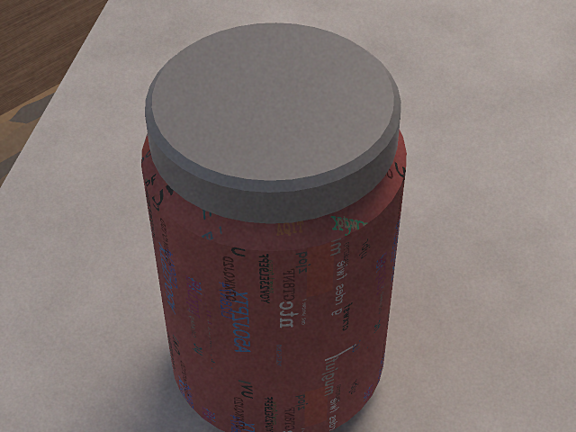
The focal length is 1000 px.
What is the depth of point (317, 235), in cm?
25.1
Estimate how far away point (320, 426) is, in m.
0.316
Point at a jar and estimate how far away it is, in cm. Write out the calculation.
Location: (274, 223)
Edges: (150, 227), (399, 227)
Size in pixels = 399 - 150 = 249 px
Physical size ~ 6.8 cm
Depth = focal length * physical size / size in pixels = 1000 * 6.8 / 249 = 27.3 cm
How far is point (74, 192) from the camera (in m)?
0.403
